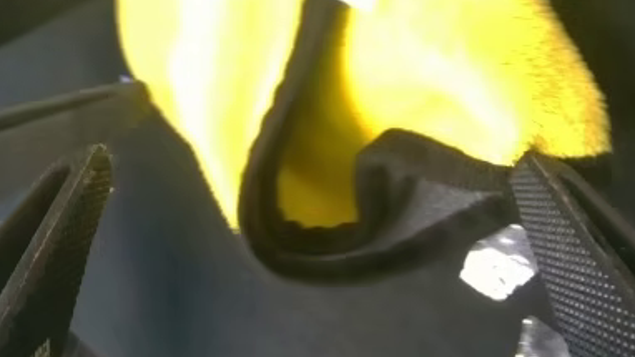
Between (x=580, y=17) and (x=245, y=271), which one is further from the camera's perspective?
(x=245, y=271)

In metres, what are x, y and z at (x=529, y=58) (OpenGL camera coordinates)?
(0.045, 0.026, -0.121)

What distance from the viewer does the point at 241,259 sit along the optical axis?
256mm

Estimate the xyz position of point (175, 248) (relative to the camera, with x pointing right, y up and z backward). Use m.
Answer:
(-0.078, -0.038, -0.288)

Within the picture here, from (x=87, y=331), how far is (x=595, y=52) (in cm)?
38.2

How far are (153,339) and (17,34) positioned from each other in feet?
0.65

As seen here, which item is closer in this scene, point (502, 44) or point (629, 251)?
point (629, 251)

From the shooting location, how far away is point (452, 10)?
0.13 m

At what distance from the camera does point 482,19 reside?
0.12 metres

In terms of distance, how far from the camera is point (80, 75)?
11.92 inches

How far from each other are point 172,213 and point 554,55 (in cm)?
21.0

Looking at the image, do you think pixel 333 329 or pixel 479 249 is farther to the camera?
pixel 333 329

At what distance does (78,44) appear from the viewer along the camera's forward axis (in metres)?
0.29

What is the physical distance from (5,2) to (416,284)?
209 mm

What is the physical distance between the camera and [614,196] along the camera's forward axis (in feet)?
0.49

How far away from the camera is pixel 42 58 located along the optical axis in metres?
0.33

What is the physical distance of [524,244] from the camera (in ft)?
0.56

